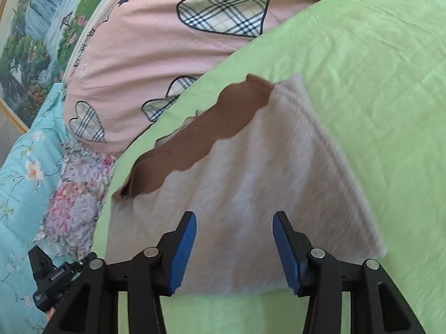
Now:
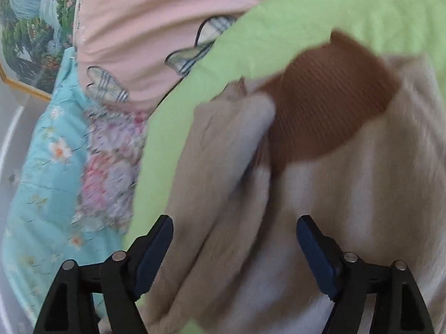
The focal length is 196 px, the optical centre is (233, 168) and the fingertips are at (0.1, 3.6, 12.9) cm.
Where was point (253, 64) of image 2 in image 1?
[204, 105]
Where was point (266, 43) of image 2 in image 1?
[214, 94]
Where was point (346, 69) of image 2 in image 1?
[251, 90]
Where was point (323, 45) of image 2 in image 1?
[241, 82]
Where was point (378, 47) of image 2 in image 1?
[275, 80]
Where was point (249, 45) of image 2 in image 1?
[203, 96]
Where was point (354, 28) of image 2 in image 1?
[264, 74]
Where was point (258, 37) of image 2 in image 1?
[209, 90]
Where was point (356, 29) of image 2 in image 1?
[265, 74]
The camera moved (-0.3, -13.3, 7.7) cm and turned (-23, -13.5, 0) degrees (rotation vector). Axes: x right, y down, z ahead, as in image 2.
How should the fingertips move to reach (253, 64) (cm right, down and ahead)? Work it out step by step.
Same point in image 1: (204, 105)
Lens distortion: too large to triangulate
Depth by eye ~ 24.2 cm
Right of the camera ~ 2.7 cm
Down from the camera ~ -14.4 cm
From the fingertips = (right, down, depth) - fingertips = (2.7, -14.4, 24.2) - (0.1, 3.6, 12.9) = (2.6, -18.0, 11.3) cm
Would closing now pinch that exact spot? no
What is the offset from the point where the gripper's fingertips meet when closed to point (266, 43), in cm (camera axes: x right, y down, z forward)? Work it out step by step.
Same point in image 1: (214, 94)
Lens distortion: too large to triangulate
Depth by eye ~ 22.6 cm
Right of the camera ~ 4.5 cm
Down from the camera ~ -17.1 cm
From the fingertips = (right, down, depth) - fingertips = (4.5, -17.1, 22.6) - (0.1, 3.6, 12.9) = (4.4, -20.7, 9.7) cm
Would closing now pinch that exact spot? no
